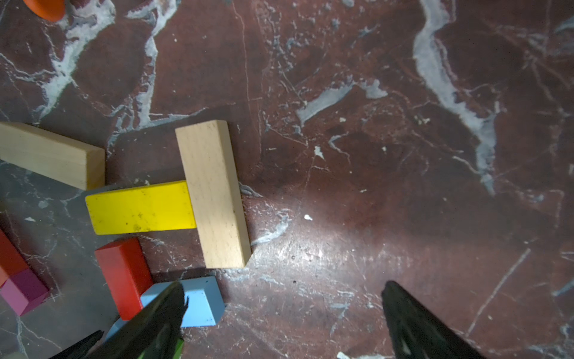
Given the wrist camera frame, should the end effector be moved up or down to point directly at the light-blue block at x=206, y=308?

Down.

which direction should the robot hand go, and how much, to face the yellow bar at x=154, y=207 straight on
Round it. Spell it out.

Left by nine centimetres and up by one centimetre.

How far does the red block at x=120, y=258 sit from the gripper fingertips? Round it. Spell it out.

Fourteen centimetres.

